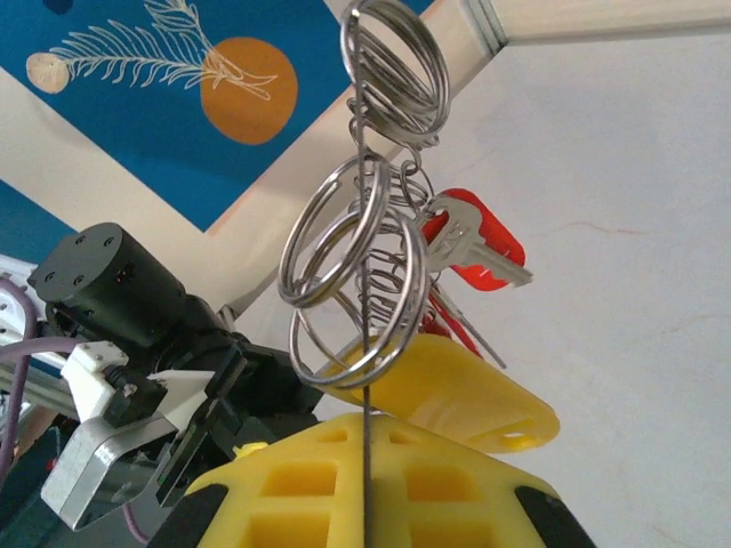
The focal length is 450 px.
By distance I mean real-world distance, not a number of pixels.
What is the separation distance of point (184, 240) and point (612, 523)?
0.707 meters

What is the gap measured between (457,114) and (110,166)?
0.567 m

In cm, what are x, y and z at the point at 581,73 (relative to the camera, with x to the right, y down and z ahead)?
(31.0, -28.4, 63.1)

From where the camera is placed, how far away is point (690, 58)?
20.59 inches

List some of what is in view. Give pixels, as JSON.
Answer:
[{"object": "red-headed key", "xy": [480, 244]}]

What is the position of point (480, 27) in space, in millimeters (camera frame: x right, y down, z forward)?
(223, -468, 847)

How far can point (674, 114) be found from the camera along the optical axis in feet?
1.592

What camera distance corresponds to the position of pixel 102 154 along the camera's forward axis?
0.672 metres

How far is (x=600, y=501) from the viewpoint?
1.027 feet

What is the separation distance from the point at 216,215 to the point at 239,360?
589mm

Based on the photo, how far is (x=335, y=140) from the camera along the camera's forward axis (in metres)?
0.819

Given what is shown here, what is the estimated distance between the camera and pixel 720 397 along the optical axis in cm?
30.8

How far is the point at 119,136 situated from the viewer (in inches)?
26.48

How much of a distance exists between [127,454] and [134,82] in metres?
0.639

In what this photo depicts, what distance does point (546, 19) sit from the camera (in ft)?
2.456

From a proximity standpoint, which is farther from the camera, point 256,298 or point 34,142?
point 256,298

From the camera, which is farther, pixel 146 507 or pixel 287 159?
pixel 287 159

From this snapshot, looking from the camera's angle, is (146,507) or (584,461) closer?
(584,461)
